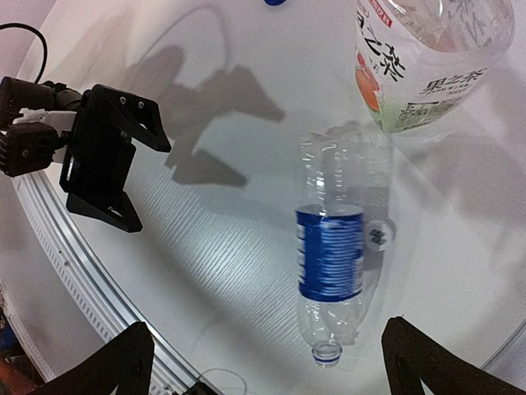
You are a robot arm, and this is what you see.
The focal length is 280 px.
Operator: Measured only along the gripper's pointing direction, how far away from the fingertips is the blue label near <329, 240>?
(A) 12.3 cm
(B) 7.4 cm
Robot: (A) 12.3 cm
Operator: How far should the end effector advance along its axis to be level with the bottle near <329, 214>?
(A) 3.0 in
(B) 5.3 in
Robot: (B) 5.3 in
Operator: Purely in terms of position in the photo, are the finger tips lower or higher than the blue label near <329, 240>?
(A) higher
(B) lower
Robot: (B) lower
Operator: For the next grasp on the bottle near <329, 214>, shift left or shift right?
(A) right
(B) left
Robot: (A) right
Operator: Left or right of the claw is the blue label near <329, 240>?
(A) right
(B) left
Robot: (A) right
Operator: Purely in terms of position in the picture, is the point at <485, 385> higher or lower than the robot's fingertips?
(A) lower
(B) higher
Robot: (A) lower
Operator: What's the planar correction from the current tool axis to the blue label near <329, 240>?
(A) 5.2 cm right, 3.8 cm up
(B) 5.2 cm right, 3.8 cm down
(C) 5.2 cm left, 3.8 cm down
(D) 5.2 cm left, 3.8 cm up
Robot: (B) 5.2 cm right, 3.8 cm down
